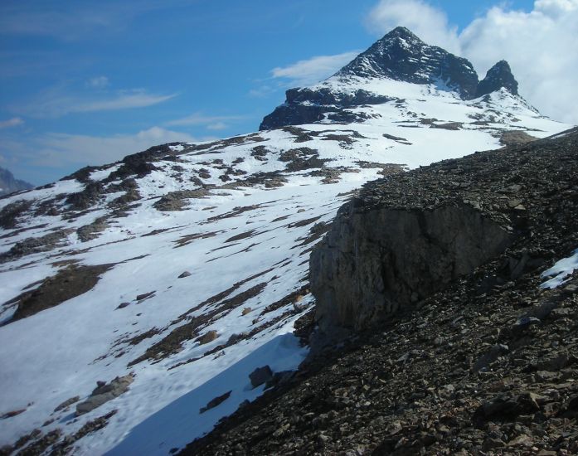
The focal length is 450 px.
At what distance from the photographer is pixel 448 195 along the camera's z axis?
14.6 metres

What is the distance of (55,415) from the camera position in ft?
75.3

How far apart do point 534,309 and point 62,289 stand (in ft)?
172

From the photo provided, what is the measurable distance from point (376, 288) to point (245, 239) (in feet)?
124

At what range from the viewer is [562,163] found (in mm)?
15195

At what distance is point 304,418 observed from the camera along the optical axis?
9.71 meters

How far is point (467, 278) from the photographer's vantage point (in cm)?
1231

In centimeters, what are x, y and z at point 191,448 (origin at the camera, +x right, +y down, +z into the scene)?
(-283, 639, 1289)

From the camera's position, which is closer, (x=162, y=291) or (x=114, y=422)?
(x=114, y=422)

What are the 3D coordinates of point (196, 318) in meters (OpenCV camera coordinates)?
(-6.12, 5.98, 29.36)

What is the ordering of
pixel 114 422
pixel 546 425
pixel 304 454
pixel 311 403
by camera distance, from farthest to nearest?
pixel 114 422 > pixel 311 403 > pixel 304 454 > pixel 546 425

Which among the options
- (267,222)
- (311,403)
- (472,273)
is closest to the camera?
(311,403)

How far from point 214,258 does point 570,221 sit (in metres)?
38.0

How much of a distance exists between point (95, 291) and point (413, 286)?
41.4m

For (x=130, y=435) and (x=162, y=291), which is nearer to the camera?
(x=130, y=435)

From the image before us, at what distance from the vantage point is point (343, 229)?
16109 mm

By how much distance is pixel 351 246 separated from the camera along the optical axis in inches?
621

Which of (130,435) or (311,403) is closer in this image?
(311,403)

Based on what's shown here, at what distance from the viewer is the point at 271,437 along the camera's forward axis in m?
9.80

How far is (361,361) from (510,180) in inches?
320

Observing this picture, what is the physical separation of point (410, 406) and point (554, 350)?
96.0 inches

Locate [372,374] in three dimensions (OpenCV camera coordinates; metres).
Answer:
(1.89, 3.30, 10.04)

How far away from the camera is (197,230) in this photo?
68625 millimetres
